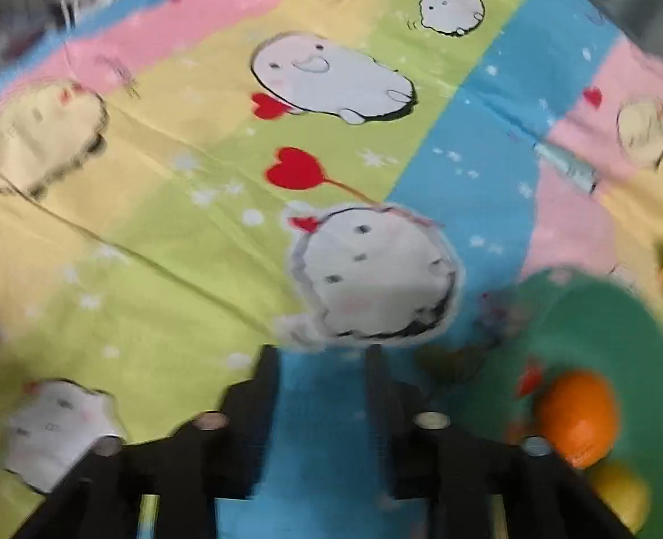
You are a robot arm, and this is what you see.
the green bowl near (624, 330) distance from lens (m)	0.170
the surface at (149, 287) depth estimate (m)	0.177
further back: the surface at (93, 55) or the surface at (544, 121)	surface at (544, 121)
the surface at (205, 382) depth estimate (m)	0.165
